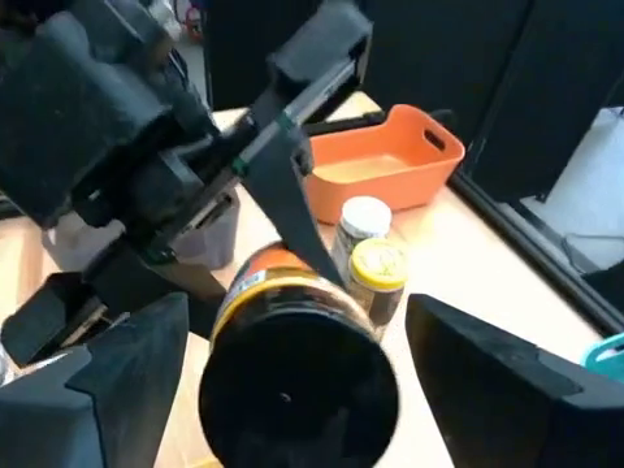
How much up-down offset separates the black lid at pixel column 297, row 391 from the TCP's approach line in the tool frame? Measure in cm. Digits only. Count up as positive.
-0.6
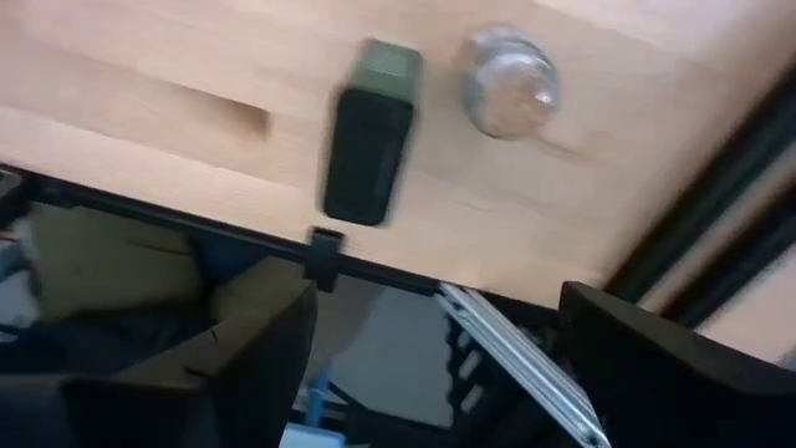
How much up-down offset separates the dark rectangular tin at pixel column 371, row 148 from the TCP's approach line in the tool frame? Measure in cm. Digits only. Positive means up.
+2.9
